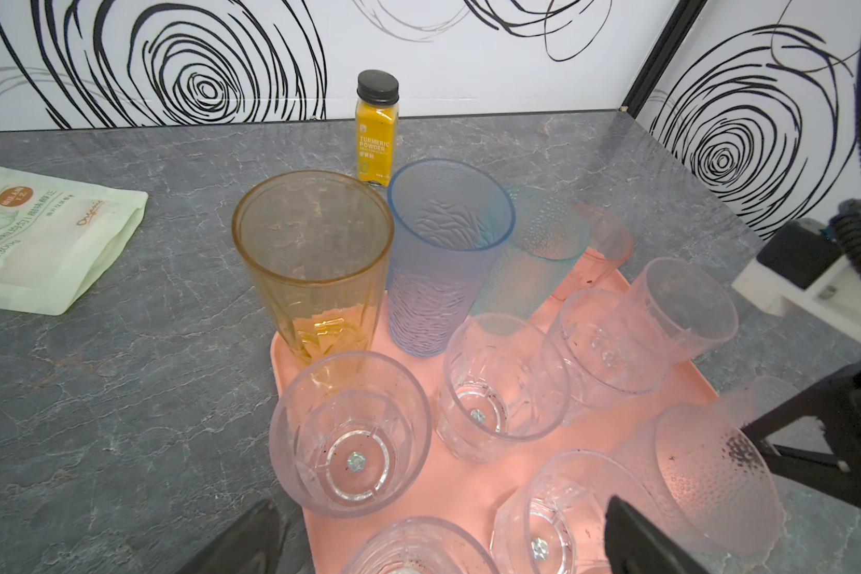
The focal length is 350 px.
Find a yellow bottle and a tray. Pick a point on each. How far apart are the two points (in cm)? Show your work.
Yellow bottle: at (375, 83), depth ≈ 35.4 cm
Tray: at (458, 491), depth ≈ 26.4 cm
Difference across the image ≈ 35.5 cm
Depth difference = 35.4 − 26.4 = 9.0 cm
Straight-line distance = √(difference across the image² + depth difference²) = √(35.5² + 9.0²) = 36.6 cm
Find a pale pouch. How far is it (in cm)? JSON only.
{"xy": [40, 232], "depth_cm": 29.9}
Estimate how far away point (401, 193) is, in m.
0.228
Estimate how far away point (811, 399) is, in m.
0.193
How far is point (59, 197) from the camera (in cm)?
32.5
